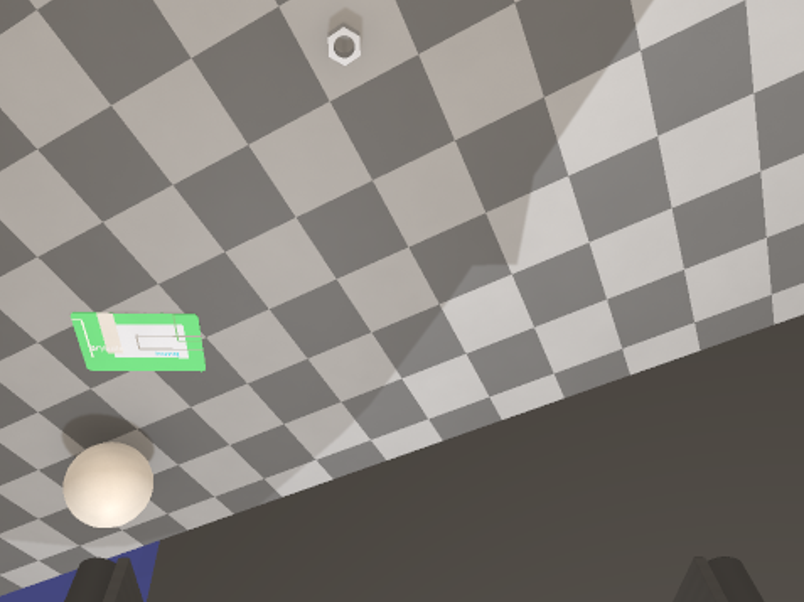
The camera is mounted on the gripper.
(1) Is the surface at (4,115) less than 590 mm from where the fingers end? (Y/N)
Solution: Y
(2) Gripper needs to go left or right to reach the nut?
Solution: left
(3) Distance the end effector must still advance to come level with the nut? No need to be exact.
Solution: 287 mm
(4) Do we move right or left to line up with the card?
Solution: left
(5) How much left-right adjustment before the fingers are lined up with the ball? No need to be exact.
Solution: 197 mm to the left
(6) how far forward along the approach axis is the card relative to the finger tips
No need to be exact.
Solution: 309 mm
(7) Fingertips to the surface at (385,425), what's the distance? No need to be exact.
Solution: 412 mm
